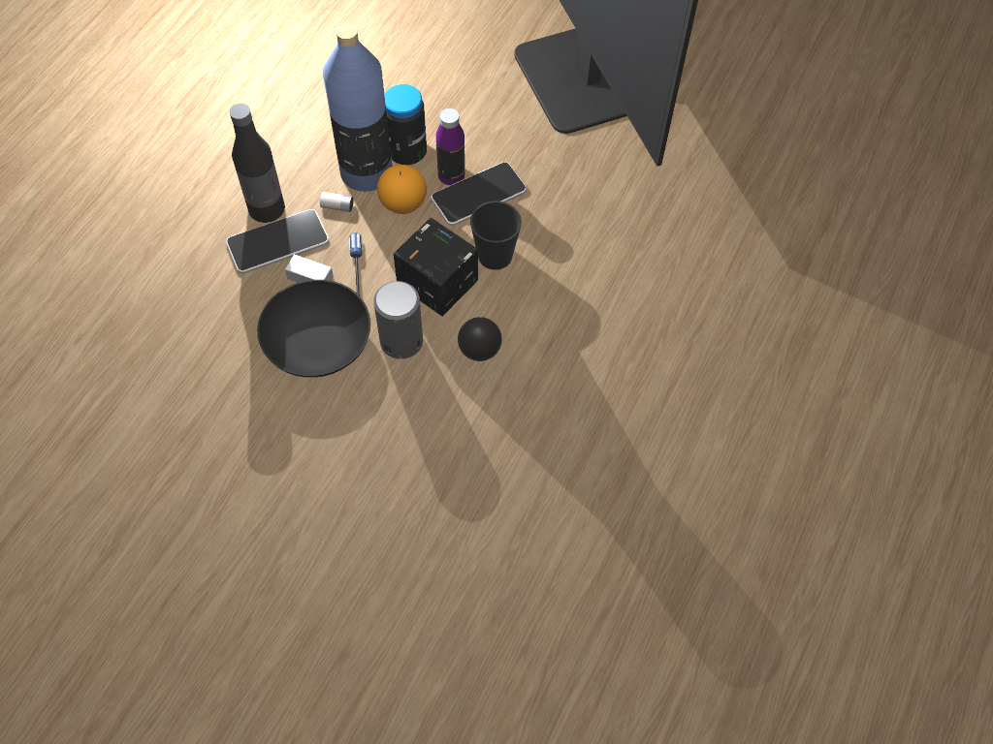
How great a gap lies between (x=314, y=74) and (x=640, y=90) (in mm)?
611

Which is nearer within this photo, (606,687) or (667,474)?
(606,687)

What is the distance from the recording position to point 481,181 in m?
1.83

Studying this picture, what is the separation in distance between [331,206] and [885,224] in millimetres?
910

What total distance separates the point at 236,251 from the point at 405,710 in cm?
77.4

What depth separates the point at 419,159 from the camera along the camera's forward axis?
6.068 ft

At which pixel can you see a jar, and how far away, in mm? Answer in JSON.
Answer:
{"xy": [405, 124], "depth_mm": 1762}

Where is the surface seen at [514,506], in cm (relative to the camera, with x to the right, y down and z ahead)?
(2.5, 19.1, 156.2)

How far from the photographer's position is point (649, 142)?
1.73m

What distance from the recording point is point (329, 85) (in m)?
1.63

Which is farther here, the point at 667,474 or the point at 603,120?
the point at 603,120

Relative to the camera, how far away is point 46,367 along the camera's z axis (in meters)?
1.66

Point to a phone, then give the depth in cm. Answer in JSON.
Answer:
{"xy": [478, 192], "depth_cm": 182.1}

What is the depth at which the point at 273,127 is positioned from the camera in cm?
189.4

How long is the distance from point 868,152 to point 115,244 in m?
1.26

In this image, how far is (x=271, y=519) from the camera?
154.7 cm

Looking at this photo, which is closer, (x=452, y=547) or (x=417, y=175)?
(x=452, y=547)

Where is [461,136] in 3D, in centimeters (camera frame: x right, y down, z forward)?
(-5.6, -37.5, 175.0)

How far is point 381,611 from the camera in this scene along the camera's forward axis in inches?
58.49
